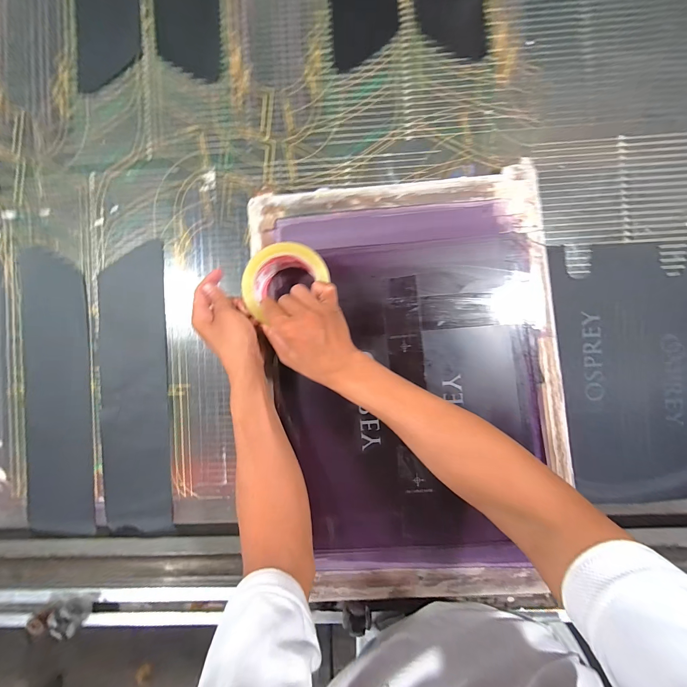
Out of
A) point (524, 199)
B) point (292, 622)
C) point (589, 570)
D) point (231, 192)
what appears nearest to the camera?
point (589, 570)

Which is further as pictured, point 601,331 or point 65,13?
point 65,13

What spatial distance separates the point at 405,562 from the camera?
1.271ft

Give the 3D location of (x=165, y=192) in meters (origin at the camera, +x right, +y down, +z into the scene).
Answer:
(-0.275, -0.232, 0.464)

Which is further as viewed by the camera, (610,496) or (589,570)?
(610,496)

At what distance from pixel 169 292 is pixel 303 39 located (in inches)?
17.16

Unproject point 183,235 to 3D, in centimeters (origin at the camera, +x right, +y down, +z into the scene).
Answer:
(-24.5, -16.6, 46.1)

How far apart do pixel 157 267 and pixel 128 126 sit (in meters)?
0.23

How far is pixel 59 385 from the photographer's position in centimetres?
48.9

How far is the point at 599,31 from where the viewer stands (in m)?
0.43

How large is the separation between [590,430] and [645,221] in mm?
307

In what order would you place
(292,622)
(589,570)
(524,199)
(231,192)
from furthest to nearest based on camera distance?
1. (231,192)
2. (524,199)
3. (292,622)
4. (589,570)

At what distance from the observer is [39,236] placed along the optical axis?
47.1 centimetres

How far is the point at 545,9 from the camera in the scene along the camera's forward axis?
44.3cm

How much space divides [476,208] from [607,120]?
0.784 feet

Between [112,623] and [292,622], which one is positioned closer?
[292,622]

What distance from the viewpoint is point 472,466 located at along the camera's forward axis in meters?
0.27

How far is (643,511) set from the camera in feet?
1.39

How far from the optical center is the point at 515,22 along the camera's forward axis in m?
0.44

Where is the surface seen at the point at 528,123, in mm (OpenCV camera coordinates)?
(270, -321, 440)

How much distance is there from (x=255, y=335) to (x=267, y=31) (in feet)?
1.56

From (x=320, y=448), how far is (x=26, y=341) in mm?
481

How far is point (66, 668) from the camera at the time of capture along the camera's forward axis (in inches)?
48.82
